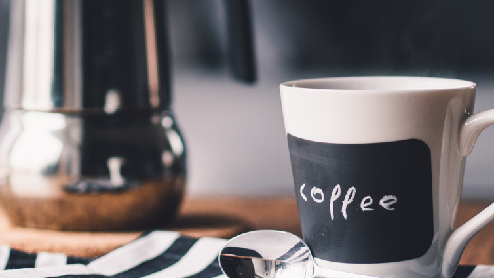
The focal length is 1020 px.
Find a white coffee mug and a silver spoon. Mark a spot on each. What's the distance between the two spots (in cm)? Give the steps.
White coffee mug: at (390, 176), depth ≈ 43.7 cm
Silver spoon: at (299, 269), depth ≈ 44.8 cm
Offset across the image ≈ 5.7 cm
Depth offset = 44.8 - 43.7 = 1.1 cm
Distance = √(offset across the image² + depth offset²) = √(5.7² + 1.1²) = 5.8 cm
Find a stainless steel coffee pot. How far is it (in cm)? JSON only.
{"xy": [98, 64], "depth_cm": 57.8}
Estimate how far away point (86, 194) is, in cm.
56.4
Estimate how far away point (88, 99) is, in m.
0.57
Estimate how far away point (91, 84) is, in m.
0.57
